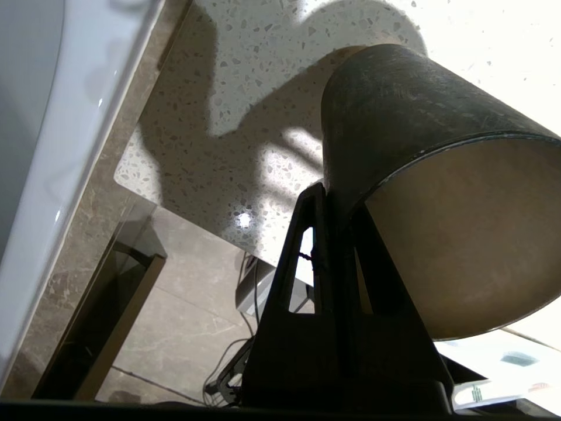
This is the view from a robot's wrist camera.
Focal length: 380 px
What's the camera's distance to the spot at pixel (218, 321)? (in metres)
1.60
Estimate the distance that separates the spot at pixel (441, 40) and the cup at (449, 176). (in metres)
0.09
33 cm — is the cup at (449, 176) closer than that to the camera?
yes
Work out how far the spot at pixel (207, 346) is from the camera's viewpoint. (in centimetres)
171
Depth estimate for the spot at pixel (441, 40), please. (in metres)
0.21
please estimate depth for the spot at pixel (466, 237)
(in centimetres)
16
